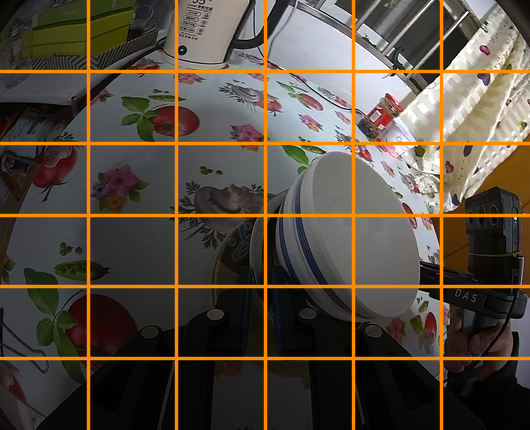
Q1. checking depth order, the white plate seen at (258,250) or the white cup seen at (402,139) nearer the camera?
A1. I'd say the white plate.

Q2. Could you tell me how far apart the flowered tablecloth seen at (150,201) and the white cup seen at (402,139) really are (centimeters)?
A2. Approximately 61.8 cm.

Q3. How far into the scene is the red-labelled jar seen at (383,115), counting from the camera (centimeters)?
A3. The camera is 45.0 cm from the red-labelled jar seen at (383,115).

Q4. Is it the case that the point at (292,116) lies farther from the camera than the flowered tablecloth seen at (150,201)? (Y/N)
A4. Y.

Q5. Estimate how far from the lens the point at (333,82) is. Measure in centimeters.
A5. 61.9 cm.

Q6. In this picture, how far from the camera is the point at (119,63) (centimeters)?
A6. Approximately 26.3 cm.

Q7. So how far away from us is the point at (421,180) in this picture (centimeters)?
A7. 65.0 cm, roughly.

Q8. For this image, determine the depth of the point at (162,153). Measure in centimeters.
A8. Roughly 20.7 cm.

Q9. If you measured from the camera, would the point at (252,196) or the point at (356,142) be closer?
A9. The point at (252,196) is the nearer one.

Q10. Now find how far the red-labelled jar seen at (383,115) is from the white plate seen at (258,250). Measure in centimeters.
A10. 52.4 cm or so.

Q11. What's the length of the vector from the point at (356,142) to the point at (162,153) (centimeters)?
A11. About 41.7 cm.

